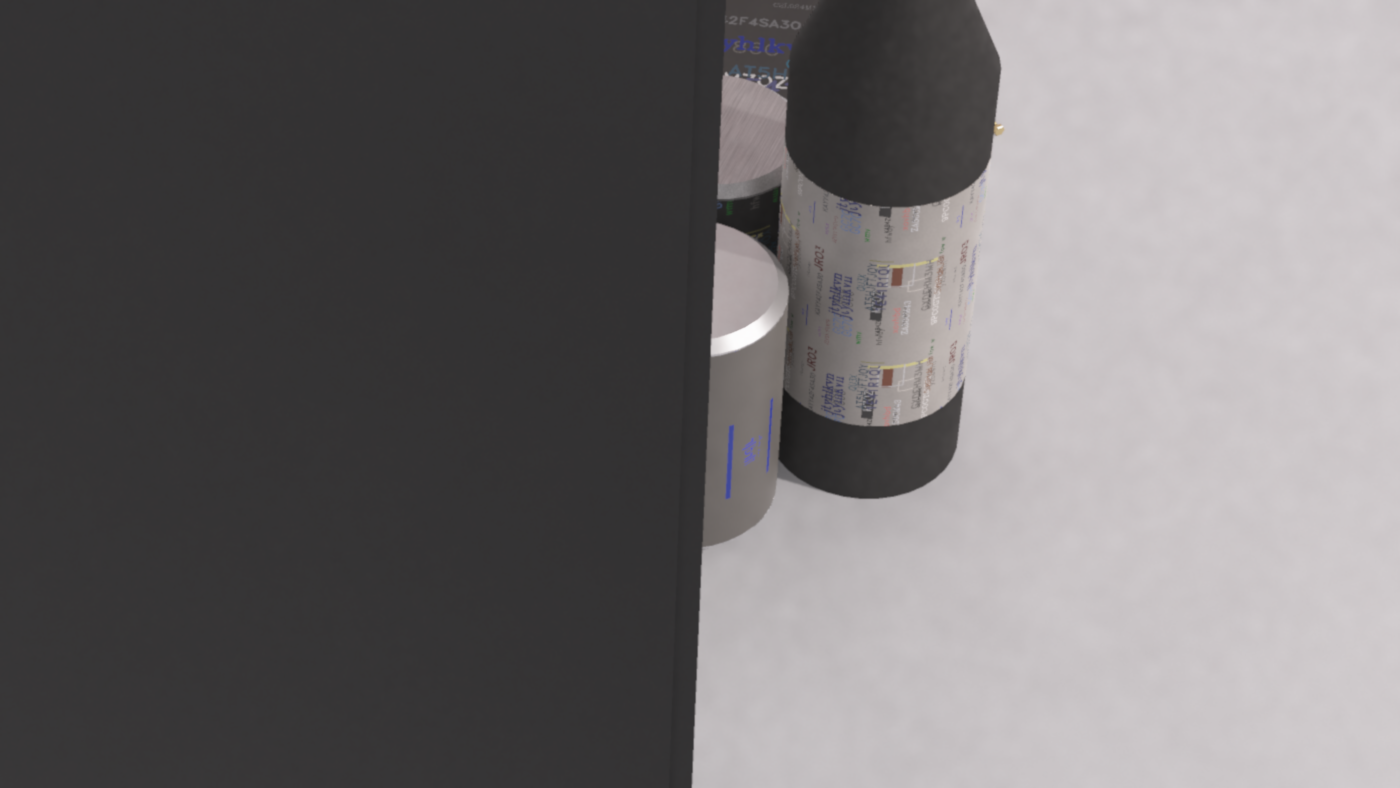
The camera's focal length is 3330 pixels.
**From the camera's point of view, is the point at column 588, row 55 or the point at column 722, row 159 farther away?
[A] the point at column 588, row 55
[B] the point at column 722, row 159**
B

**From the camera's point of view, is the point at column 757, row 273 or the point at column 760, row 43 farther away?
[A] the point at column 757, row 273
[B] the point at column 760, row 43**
B

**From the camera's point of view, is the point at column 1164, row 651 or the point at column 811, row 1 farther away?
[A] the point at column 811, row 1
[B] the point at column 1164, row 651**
A

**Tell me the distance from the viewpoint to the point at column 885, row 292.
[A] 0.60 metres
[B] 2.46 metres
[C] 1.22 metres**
C

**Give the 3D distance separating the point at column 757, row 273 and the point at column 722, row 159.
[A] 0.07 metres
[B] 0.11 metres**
A

